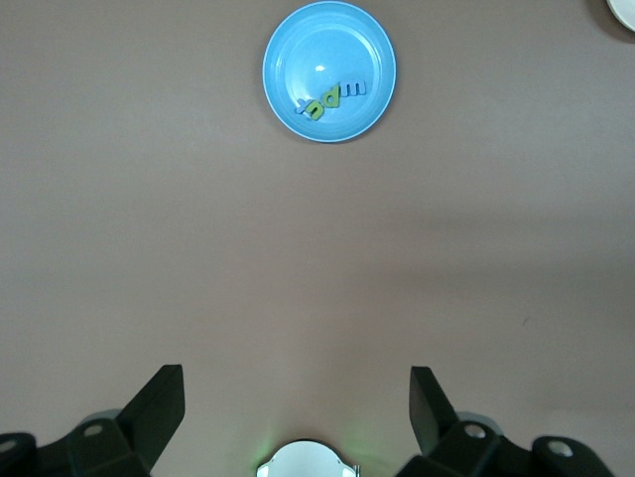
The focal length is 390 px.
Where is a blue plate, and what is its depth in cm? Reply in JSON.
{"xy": [329, 65], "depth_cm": 58.9}
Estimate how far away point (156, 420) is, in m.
0.126
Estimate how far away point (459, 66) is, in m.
0.589
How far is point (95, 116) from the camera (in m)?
0.618
